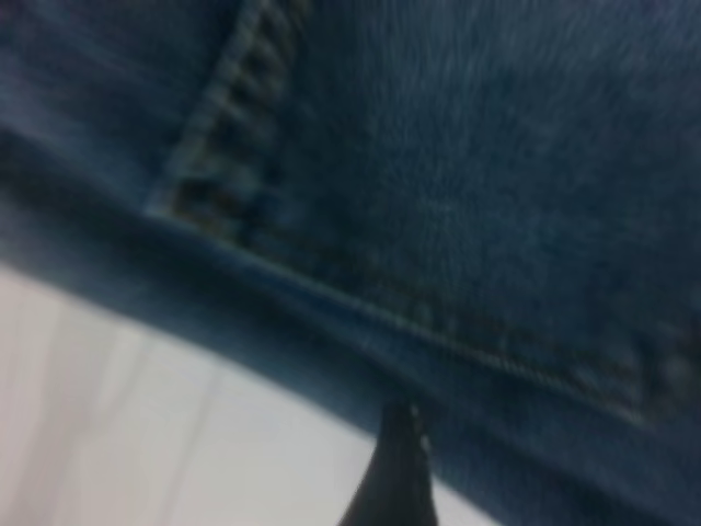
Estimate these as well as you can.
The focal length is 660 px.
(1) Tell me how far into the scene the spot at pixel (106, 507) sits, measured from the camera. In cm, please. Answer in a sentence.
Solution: The z-distance from the camera to the spot at pixel (106, 507) is 33.7 cm.
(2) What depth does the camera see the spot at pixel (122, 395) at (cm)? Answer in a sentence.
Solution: In camera coordinates, the spot at pixel (122, 395) has a depth of 33.5 cm.
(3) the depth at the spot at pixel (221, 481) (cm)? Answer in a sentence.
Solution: Measured from the camera, the spot at pixel (221, 481) is 27.9 cm away.
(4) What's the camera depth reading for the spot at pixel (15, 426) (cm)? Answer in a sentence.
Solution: Along the camera's viewing axis, the spot at pixel (15, 426) is 41.3 cm out.
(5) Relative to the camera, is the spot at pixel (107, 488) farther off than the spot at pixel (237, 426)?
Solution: yes
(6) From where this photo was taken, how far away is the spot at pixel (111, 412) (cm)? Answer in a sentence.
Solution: The spot at pixel (111, 412) is at a depth of 34.0 cm.
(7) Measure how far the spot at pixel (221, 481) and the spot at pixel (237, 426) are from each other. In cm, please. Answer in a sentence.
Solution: The vector from the spot at pixel (221, 481) to the spot at pixel (237, 426) has a length of 2.5 cm.
